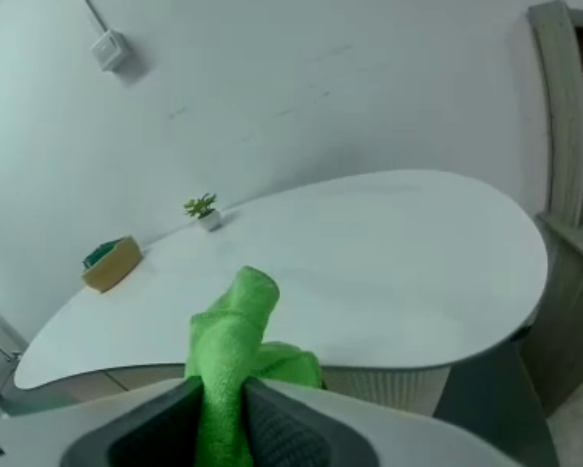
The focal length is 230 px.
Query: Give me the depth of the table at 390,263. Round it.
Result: about 27 cm
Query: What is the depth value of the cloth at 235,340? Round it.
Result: about 10 cm
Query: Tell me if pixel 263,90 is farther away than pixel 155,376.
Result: yes
